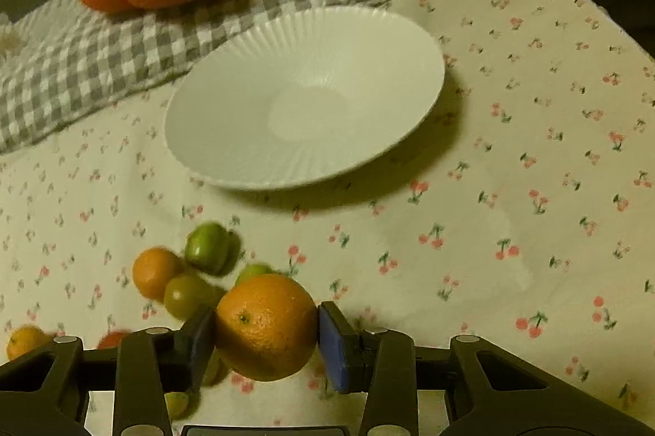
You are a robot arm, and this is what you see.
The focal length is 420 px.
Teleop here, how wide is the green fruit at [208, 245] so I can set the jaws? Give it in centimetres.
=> approximately 2.8cm
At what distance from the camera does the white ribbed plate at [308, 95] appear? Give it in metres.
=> approximately 0.333m
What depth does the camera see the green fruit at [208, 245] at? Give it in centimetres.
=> approximately 25.2cm
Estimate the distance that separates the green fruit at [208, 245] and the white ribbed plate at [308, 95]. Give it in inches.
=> approximately 6.2in
